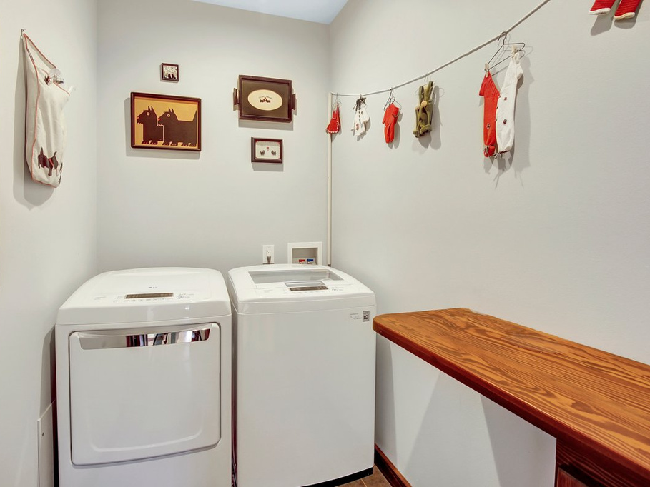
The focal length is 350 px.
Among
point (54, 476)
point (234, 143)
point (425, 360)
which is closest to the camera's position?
point (425, 360)

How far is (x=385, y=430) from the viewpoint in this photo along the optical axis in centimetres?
182

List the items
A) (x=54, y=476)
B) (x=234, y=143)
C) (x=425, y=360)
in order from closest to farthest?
(x=425, y=360) → (x=54, y=476) → (x=234, y=143)

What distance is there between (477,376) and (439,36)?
1.30 meters

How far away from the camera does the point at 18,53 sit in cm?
115

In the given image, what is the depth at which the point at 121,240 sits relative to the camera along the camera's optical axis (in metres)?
2.11

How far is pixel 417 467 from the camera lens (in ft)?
5.05

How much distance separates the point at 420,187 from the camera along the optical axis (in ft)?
5.05

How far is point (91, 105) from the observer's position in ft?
6.37

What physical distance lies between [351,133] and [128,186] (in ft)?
4.54

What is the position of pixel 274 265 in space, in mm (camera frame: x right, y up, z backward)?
(-319, -138, -2249)

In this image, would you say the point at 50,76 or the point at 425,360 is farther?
the point at 50,76

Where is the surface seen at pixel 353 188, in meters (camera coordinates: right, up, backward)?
(0.17, 0.33, -2.17)

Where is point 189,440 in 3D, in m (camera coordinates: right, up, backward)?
(-0.57, -0.83, -1.49)

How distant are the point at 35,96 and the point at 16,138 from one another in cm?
17

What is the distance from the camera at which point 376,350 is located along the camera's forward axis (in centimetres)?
193

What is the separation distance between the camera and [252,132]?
7.63 feet

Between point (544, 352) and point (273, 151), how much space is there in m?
1.96

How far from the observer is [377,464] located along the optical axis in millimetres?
1844

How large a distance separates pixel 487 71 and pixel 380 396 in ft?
5.13

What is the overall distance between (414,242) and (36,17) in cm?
168

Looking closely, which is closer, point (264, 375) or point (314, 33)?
point (264, 375)

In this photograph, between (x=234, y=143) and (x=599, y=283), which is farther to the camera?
(x=234, y=143)
